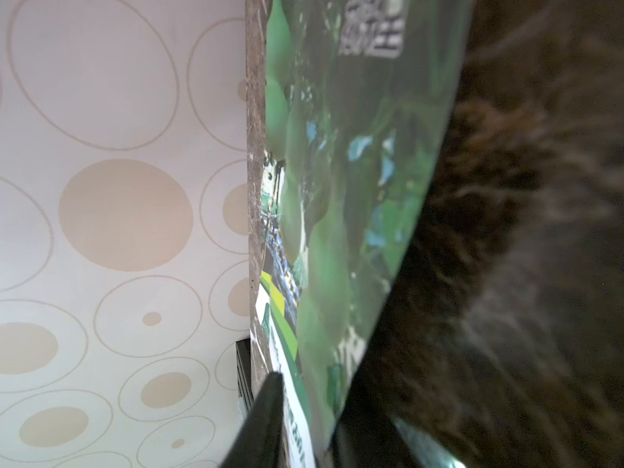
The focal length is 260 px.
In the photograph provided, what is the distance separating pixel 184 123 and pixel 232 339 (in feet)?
0.834

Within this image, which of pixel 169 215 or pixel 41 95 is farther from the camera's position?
pixel 169 215

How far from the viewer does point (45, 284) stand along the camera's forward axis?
0.231m

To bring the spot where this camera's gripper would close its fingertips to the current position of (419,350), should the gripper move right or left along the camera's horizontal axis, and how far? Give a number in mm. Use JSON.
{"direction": "right", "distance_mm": 27}

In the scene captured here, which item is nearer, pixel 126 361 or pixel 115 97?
pixel 115 97

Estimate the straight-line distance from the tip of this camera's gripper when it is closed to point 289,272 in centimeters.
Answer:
4.2

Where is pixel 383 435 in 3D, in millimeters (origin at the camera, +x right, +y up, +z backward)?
(17, -46, -65)

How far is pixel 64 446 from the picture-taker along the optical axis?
30.1cm

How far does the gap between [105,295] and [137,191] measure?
0.350 ft

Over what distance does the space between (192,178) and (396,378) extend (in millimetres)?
246

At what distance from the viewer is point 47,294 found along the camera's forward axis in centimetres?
23.5

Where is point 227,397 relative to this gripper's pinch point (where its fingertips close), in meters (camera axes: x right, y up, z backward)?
(-0.125, -0.179, -0.295)

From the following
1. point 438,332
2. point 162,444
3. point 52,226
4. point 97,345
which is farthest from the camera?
point 162,444

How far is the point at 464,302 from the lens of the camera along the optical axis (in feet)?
0.163

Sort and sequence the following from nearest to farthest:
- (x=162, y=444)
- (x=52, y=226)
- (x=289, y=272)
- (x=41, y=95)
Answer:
(x=289, y=272) → (x=41, y=95) → (x=52, y=226) → (x=162, y=444)

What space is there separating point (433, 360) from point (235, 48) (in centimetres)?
26.4

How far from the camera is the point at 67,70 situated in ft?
0.614

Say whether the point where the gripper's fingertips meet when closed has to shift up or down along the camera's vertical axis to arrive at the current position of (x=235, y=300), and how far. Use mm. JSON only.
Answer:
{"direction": "down", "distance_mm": 28}

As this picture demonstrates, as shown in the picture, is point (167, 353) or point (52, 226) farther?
point (167, 353)

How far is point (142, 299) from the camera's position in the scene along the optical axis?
10.87 inches

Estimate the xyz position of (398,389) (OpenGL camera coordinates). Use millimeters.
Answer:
(22, -38, -69)

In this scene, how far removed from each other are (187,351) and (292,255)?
29.1cm

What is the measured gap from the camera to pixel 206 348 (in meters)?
0.337

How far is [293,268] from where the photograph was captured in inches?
4.46

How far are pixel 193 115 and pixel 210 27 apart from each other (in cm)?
6.7

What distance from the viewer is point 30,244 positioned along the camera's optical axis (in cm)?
21.6

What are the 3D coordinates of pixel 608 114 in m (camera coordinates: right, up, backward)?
(0.034, 0.013, -0.031)
